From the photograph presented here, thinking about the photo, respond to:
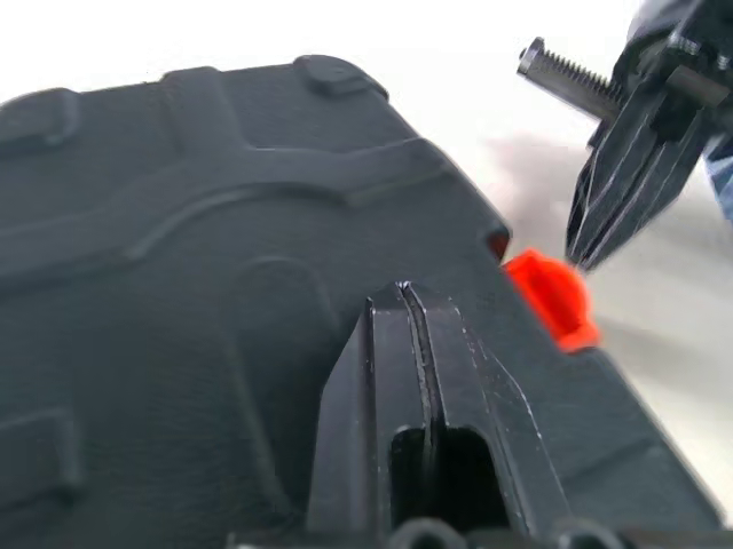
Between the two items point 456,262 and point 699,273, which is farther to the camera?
point 699,273

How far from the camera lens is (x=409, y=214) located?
121mm

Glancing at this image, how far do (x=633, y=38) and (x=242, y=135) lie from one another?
0.484 ft

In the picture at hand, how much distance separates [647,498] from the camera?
9.0cm

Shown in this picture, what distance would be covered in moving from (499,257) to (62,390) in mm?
105

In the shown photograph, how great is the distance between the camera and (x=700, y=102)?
0.150m

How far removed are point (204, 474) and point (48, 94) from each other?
0.129 m

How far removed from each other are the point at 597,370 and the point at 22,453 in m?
0.118

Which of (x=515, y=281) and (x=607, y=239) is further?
(x=607, y=239)

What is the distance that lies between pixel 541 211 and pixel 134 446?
17.4 cm

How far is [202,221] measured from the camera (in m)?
0.109

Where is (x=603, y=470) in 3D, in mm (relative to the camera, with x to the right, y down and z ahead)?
(48, 39, 90)

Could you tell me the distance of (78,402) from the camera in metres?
0.082

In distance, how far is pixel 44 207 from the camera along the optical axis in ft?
0.361

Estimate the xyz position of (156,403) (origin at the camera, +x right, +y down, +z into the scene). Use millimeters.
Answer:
(-39, 24, 83)

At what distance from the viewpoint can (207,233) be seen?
10.8 centimetres

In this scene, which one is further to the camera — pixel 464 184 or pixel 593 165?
pixel 593 165

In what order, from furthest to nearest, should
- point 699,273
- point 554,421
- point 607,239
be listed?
point 699,273, point 607,239, point 554,421

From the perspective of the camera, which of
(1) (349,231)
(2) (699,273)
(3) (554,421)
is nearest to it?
(3) (554,421)

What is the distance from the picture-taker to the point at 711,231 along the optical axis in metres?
0.209

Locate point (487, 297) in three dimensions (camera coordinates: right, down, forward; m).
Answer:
(0.029, 0.005, 0.110)

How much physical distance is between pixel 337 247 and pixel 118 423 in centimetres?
5.9

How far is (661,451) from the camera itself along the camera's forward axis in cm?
9.7
